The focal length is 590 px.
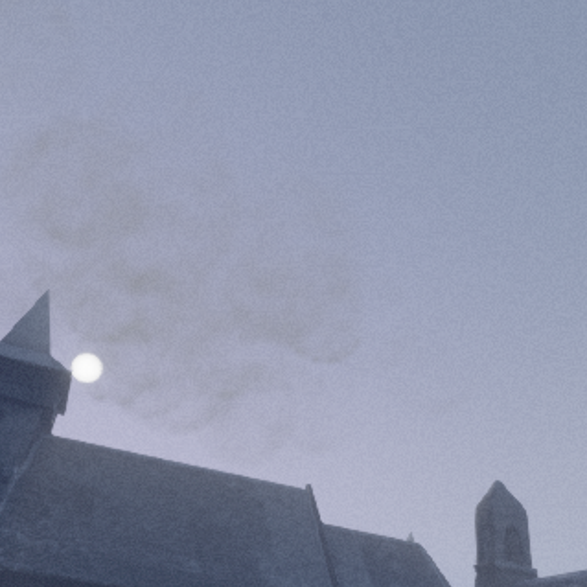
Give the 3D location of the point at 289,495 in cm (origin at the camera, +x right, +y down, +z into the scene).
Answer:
(-20, 979, 2653)

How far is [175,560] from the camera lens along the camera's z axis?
799 inches

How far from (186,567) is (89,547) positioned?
3.53 metres

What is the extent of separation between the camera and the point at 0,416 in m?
22.6

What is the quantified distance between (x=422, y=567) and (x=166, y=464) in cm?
1279

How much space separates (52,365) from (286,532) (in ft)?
40.0

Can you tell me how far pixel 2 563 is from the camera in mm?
17192

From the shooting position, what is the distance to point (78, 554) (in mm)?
18954

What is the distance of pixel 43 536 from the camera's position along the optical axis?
1918 centimetres

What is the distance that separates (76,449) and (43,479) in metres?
2.50

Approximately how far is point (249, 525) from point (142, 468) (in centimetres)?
528

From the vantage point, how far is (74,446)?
24.4 metres

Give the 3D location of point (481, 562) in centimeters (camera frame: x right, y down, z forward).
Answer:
(732, 1070, 2174)

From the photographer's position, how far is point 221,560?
69.3 ft

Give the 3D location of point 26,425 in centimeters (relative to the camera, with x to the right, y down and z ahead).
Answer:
(-1069, 554, 2280)

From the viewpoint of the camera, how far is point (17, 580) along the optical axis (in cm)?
1757

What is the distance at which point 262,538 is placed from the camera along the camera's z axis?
2309 centimetres
